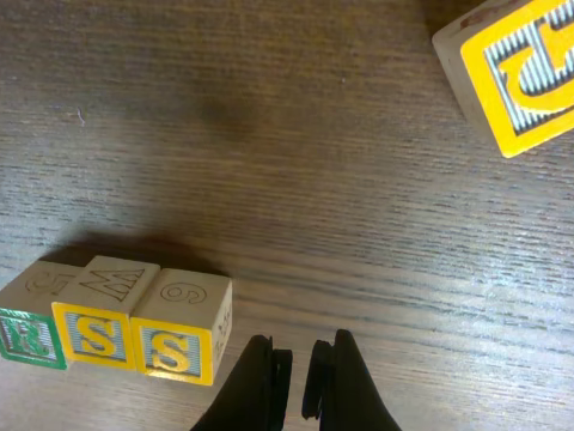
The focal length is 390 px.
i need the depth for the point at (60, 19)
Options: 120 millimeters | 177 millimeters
120 millimeters
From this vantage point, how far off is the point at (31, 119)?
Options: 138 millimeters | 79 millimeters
138 millimeters
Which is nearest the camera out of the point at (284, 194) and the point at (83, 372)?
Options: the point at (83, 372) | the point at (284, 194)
the point at (284, 194)
